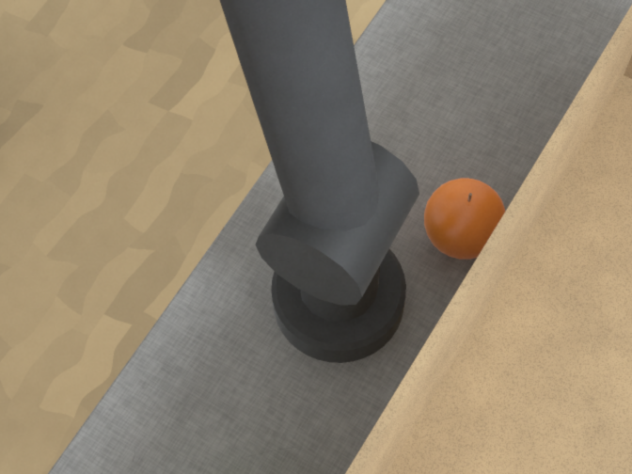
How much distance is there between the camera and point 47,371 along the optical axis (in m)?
1.489

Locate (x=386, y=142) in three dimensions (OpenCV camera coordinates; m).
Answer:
(0.062, -0.083, 0.889)

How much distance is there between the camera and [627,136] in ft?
2.897

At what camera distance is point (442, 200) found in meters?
0.798

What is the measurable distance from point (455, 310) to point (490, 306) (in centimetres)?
18.9

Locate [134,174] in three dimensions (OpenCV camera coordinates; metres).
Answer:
(-0.295, -0.101, 1.637)

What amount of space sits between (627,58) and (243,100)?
0.924 metres

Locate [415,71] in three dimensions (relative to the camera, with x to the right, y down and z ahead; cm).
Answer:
(9.1, -15.1, 92.2)

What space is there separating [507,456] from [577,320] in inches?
5.04

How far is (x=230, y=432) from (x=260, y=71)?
1.148ft

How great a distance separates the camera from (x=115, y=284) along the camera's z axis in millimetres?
1550

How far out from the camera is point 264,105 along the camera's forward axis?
54.5cm

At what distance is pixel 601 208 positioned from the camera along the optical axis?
2.794 feet

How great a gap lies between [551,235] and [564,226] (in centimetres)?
1.5

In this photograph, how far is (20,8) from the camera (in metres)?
1.795

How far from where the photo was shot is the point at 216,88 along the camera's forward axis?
5.608 ft

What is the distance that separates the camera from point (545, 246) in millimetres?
836

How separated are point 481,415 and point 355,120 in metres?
0.305
